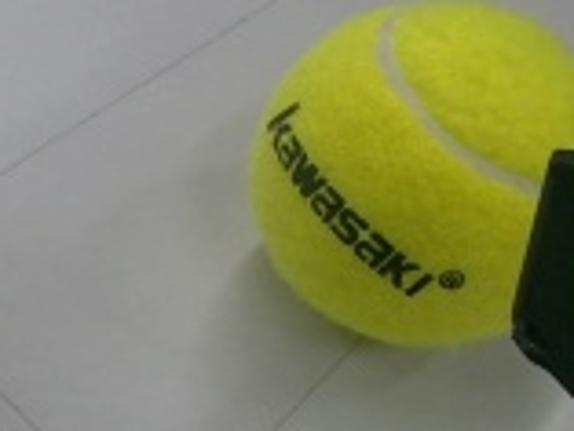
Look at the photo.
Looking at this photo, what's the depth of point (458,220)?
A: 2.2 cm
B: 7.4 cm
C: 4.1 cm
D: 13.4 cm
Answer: D
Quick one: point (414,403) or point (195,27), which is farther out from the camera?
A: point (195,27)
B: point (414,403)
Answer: A
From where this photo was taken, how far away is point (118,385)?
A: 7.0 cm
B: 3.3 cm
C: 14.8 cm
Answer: C
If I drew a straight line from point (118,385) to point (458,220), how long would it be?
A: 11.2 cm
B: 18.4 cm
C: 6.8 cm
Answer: C
